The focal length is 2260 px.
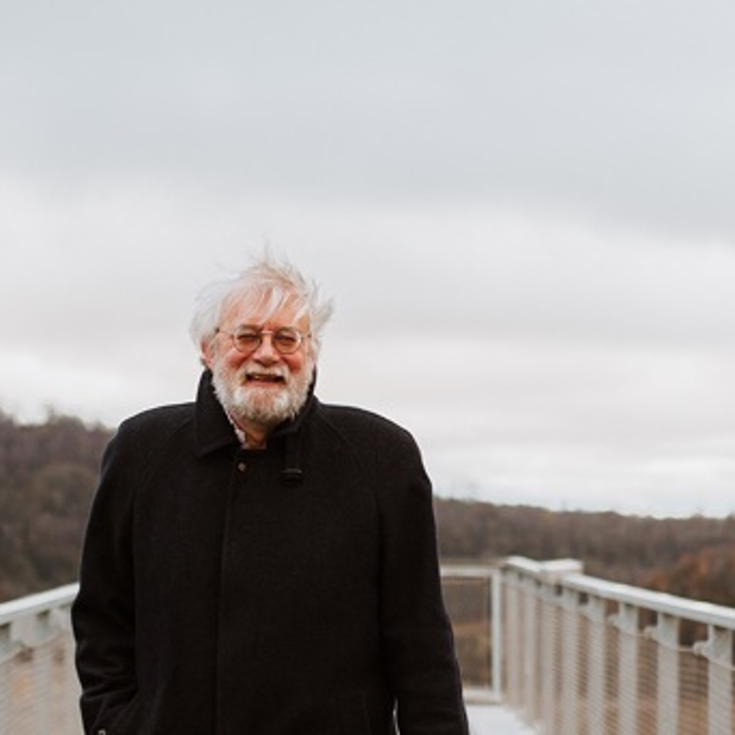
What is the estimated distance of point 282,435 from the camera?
3064mm

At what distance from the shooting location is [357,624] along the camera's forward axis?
9.91ft

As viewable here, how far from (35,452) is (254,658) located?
5756cm

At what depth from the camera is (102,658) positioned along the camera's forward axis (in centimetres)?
312

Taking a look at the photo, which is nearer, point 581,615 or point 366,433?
point 366,433

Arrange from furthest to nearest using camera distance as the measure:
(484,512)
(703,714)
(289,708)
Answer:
(484,512) → (703,714) → (289,708)

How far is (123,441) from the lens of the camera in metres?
3.13

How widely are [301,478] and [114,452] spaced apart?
276 millimetres

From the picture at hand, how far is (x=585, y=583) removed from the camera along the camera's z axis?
9262mm

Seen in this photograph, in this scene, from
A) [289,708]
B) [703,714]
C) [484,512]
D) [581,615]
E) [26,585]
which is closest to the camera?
[289,708]

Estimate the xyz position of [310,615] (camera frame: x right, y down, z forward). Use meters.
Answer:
(-0.08, 0.33, 2.99)

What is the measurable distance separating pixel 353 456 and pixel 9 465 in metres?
56.9

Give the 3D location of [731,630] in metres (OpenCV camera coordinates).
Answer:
(0.95, 0.69, 5.97)

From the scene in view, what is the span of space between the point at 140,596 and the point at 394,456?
15.6 inches

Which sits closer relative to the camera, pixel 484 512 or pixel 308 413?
pixel 308 413

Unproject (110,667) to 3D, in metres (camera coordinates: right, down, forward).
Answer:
(-0.36, 0.42, 3.12)

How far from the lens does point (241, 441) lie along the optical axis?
308cm

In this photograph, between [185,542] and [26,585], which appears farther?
[26,585]

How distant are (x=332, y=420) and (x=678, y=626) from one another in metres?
4.15

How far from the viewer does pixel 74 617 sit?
3200 millimetres

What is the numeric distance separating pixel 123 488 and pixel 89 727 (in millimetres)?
335

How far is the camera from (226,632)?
117 inches

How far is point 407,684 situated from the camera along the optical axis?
303 cm
